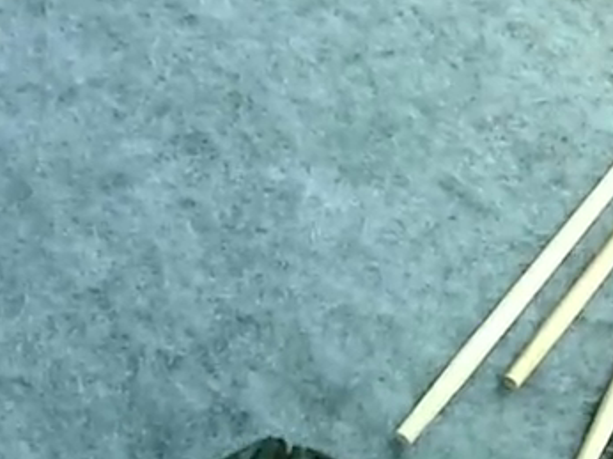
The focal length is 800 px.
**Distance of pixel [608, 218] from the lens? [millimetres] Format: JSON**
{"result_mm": 227}

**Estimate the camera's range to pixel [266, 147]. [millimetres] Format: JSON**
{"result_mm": 229}

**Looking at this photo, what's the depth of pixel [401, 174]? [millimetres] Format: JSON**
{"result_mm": 228}

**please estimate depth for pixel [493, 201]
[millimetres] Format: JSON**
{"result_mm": 227}

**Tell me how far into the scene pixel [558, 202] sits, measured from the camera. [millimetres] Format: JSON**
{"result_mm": 229}

